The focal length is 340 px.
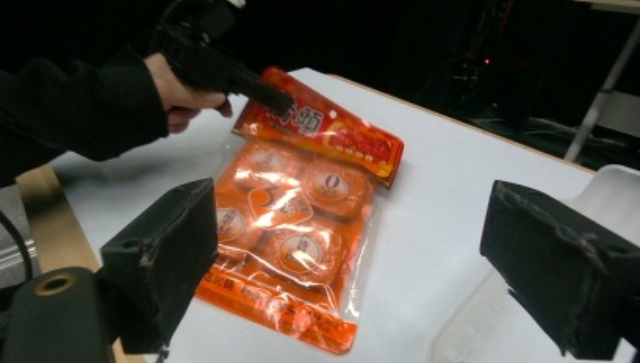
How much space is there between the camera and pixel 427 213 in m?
0.357

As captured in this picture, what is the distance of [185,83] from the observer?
0.326 m

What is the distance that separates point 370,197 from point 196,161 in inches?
8.77

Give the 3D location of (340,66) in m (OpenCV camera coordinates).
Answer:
(0.103, -0.580, 1.718)

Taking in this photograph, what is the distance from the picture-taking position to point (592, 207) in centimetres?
28.1

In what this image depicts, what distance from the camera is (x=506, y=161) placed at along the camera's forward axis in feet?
1.467

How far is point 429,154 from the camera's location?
459mm

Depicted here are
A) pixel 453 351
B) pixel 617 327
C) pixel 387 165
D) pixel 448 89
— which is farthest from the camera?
pixel 448 89

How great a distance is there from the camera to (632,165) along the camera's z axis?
161.5cm

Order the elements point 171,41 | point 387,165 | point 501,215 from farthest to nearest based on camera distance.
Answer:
point 387,165
point 171,41
point 501,215

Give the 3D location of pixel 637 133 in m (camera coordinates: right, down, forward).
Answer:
(1.274, -0.191, 1.376)

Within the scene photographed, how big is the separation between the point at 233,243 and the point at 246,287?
0.132 ft

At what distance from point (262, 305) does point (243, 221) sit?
8.0 centimetres

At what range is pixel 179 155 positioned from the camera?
0.436 meters

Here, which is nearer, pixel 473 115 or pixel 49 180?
pixel 49 180

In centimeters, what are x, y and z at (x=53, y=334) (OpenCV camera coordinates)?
(-3.8, 2.2, 4.7)

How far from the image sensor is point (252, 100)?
368mm

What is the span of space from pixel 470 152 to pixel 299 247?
303 millimetres

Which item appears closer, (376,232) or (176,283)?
(176,283)

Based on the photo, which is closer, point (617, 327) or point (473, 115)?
point (617, 327)

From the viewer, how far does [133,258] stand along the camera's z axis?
0.200 feet

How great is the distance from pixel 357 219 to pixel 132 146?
23.8cm

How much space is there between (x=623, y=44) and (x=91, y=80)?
1.931 meters
